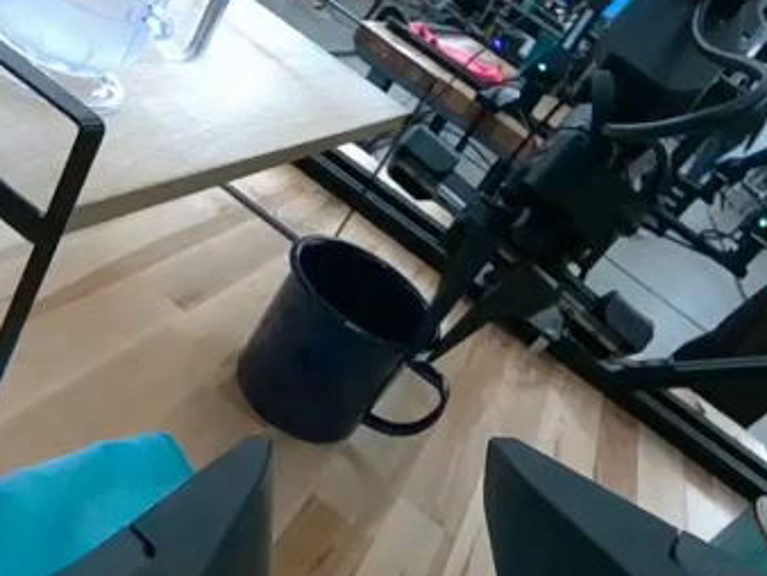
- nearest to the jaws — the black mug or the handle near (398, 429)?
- The black mug — that one's closer.
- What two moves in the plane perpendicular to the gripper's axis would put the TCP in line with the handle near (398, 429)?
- To center the handle near (398, 429) on the tool axis, the gripper moves 0.038 meters to the right and 0.165 meters down.
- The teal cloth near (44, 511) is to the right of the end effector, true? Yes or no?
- No
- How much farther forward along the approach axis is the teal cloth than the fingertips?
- Looks like 0.161 meters.
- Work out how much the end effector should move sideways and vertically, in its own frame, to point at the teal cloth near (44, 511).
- You'd move 0.125 meters to the left and 0.110 meters down.
